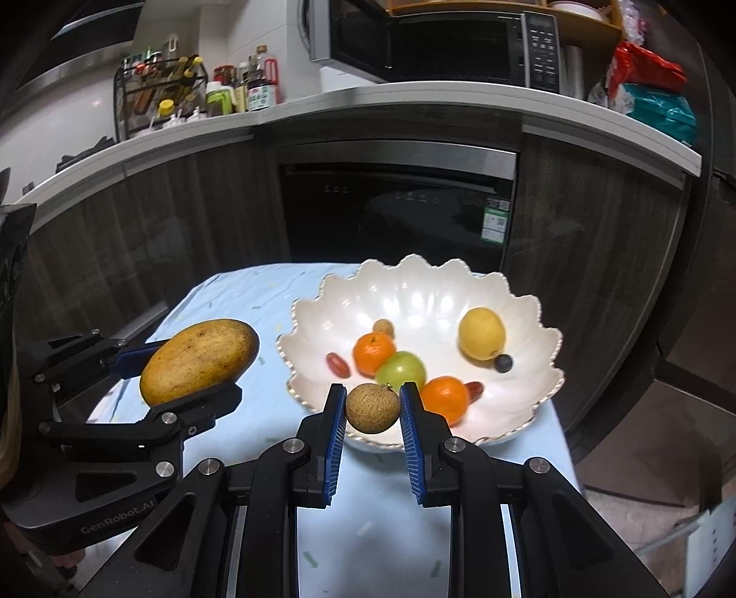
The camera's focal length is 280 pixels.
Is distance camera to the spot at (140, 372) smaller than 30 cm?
yes

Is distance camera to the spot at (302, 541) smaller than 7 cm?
no

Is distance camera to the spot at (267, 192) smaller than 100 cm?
yes

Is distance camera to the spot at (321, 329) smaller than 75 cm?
yes

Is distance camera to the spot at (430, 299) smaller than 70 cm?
yes

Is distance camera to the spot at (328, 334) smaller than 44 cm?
yes

